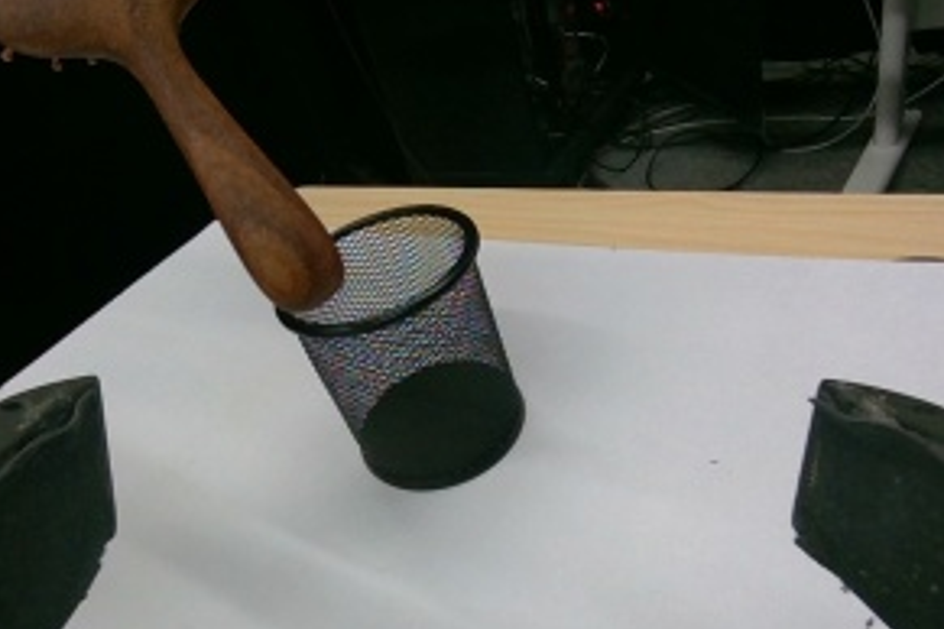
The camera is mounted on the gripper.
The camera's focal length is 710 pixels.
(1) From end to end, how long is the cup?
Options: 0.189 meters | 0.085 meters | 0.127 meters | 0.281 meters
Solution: 0.127 meters
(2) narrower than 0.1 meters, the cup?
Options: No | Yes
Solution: Yes
